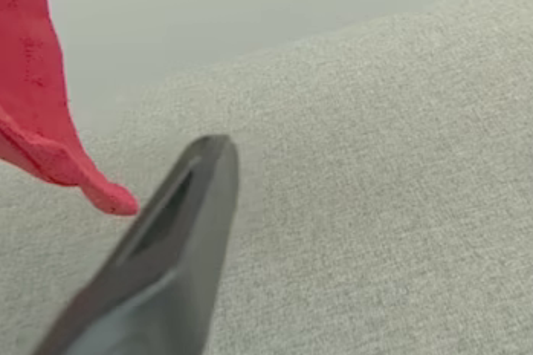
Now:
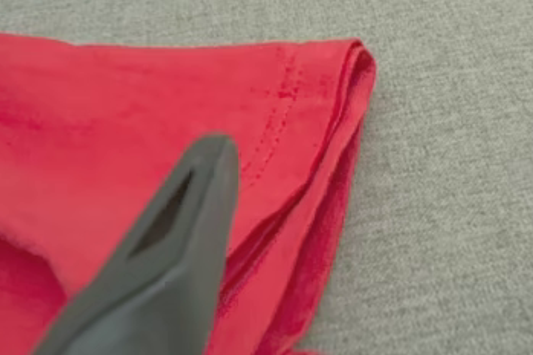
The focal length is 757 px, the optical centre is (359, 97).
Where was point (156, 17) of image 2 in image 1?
hidden
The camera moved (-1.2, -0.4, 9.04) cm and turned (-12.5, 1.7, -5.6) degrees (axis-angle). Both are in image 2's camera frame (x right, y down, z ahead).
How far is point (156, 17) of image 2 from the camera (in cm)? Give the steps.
Match in image 1: hidden, so can't triangulate
Estimated depth ≈ 24.8 cm
